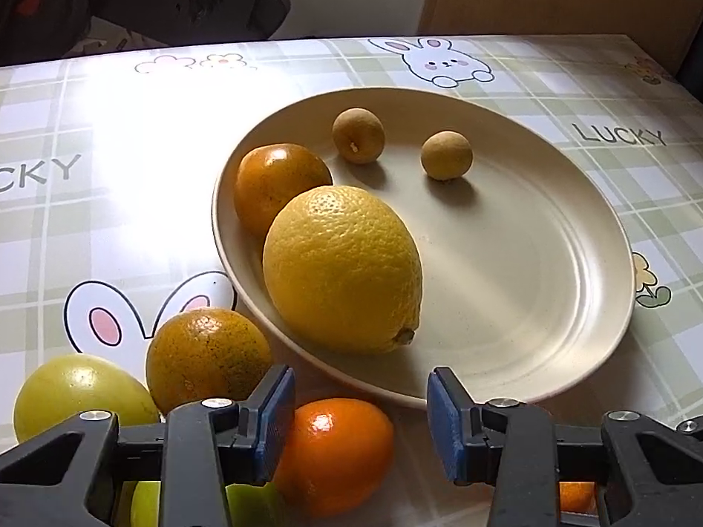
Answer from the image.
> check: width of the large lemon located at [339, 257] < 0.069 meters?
Yes
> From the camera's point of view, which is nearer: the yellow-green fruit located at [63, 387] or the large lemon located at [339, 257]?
The yellow-green fruit
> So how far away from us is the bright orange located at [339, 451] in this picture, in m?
0.149 meters
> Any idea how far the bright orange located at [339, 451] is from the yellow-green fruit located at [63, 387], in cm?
8.0 centimeters
